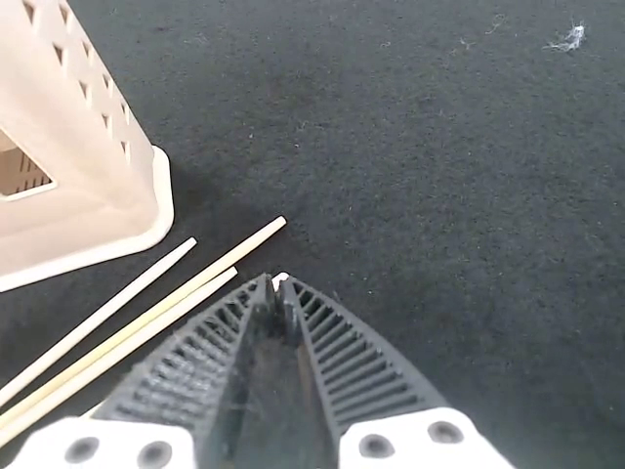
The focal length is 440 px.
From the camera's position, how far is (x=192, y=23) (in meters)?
0.319

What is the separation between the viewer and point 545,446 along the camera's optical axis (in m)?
0.150

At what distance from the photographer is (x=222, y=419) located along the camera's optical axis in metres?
0.087

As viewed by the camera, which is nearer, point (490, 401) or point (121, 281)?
point (490, 401)

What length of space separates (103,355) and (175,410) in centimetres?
12.9

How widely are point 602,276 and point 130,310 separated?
201 mm

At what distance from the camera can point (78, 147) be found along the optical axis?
0.169 metres

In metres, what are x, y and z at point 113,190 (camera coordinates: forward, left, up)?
(0.191, 0.083, 0.016)

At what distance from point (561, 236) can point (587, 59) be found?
0.374 ft

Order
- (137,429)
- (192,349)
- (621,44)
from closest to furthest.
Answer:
(137,429)
(192,349)
(621,44)

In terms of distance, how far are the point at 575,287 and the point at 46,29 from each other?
216 mm

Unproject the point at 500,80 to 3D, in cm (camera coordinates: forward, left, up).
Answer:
(23.8, -10.4, 7.9)

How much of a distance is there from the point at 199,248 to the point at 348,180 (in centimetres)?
8.1

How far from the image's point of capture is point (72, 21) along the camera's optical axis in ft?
0.576

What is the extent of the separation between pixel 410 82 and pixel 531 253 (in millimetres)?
117

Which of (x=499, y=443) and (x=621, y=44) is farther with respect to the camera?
(x=621, y=44)

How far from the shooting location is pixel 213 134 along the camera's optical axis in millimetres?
256

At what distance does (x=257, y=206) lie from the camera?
0.223m

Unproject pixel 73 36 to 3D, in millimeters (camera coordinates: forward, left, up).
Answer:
(173, 91, 75)

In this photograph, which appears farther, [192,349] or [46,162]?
[46,162]

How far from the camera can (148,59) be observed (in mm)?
306

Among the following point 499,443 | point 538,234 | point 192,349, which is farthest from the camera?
point 538,234

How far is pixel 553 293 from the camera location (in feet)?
0.577
